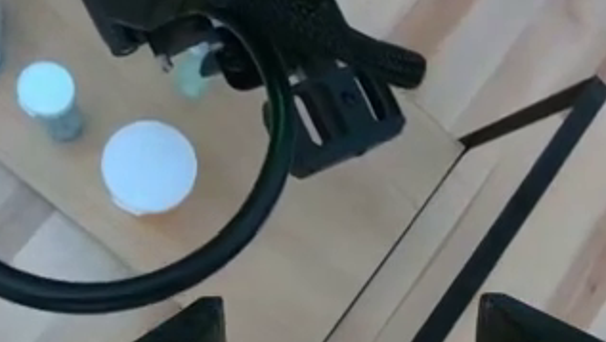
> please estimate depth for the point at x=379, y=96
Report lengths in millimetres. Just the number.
249
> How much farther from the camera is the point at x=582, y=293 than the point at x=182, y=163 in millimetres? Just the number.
164
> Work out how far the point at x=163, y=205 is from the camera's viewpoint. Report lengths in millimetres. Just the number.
298
